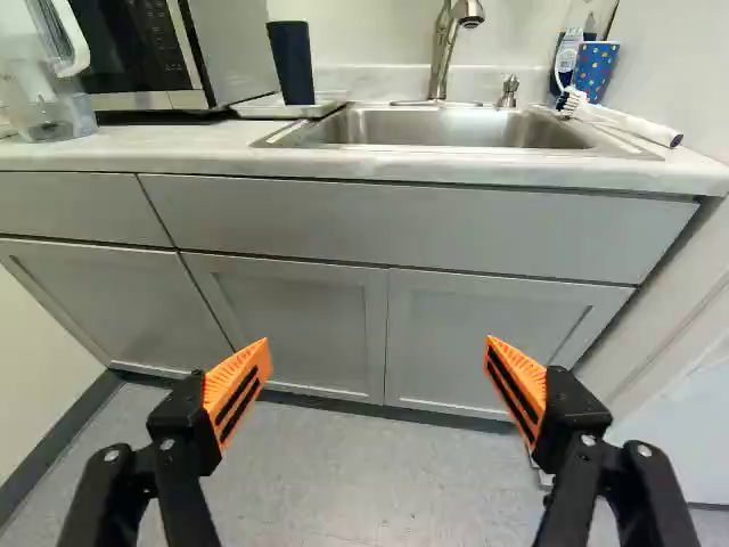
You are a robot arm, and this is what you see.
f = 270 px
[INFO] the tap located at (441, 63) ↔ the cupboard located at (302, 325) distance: 83.2 centimeters
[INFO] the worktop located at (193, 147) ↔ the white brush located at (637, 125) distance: 78.3 centimeters
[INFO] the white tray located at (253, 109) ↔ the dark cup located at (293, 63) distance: 13.4 centimeters
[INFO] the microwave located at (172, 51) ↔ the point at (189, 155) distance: 26.0 centimeters
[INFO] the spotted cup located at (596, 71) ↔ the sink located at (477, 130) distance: 28.4 centimeters
